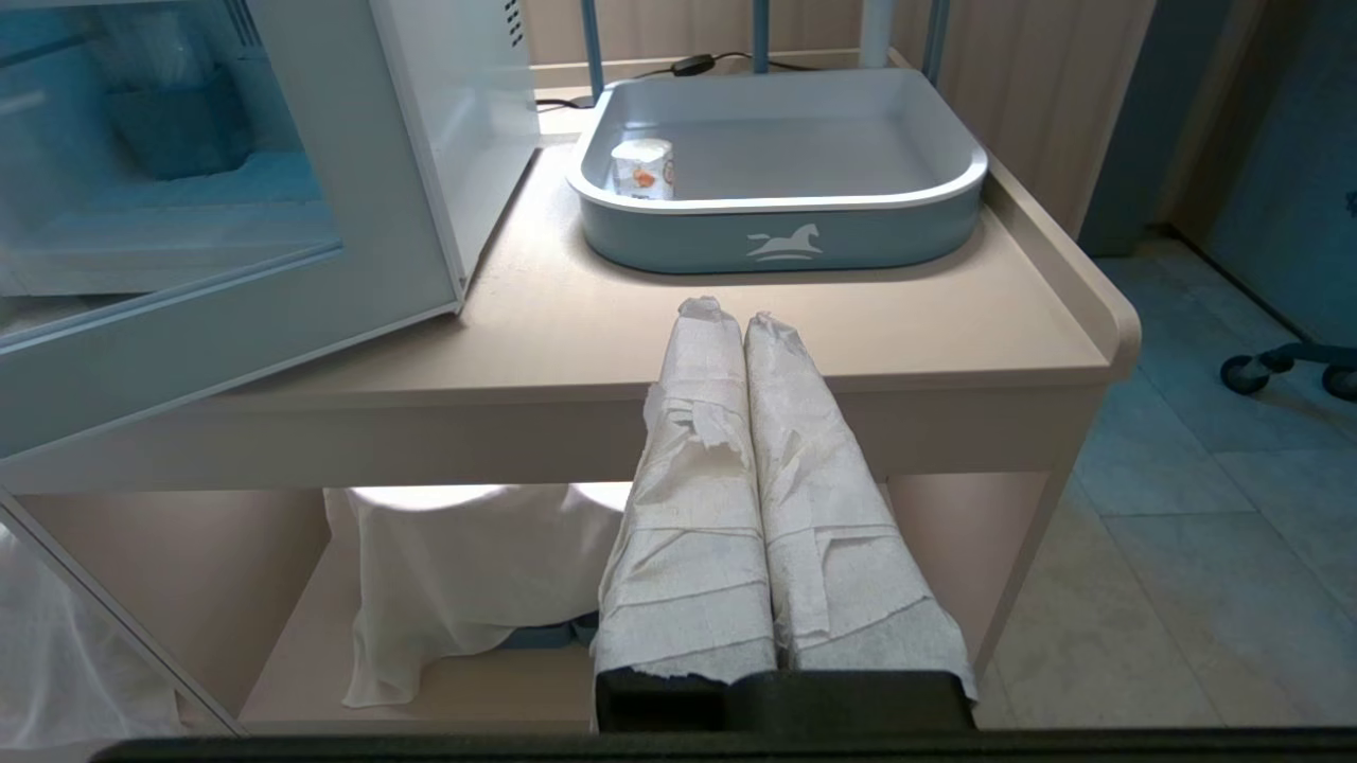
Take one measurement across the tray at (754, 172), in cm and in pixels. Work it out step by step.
Physical span: about 33.3 cm
Edges: (568, 180), (987, 163)
Apparent span = sqrt((987 - 568)^2 + (180 - 163)^2) = 419 px
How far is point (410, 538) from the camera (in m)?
0.729
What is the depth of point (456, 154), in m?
0.508
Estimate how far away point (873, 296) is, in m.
0.508
